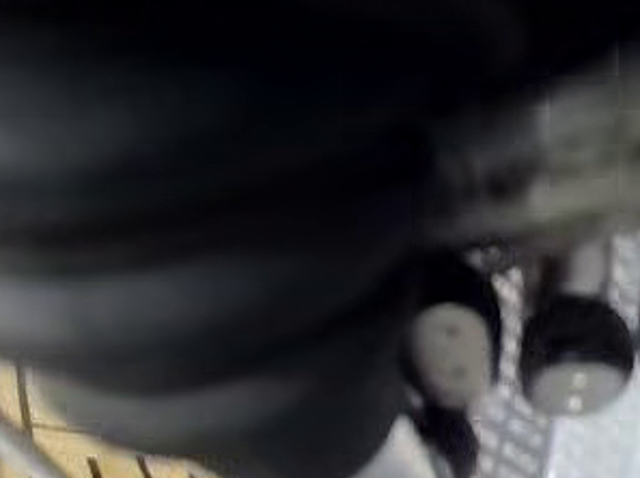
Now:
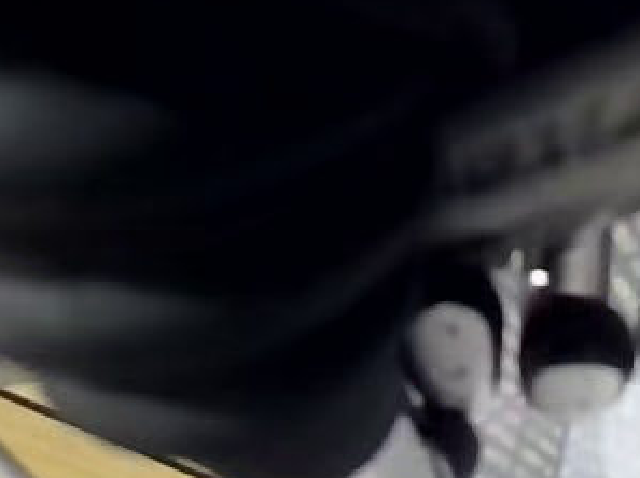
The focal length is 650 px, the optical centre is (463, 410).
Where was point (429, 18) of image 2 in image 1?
on the gripper
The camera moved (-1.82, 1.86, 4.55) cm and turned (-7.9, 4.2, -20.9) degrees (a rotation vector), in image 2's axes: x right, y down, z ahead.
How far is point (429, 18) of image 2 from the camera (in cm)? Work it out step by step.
In image 1: it moves with the camera, so can't triangulate
Estimated depth ~ 5.1 cm
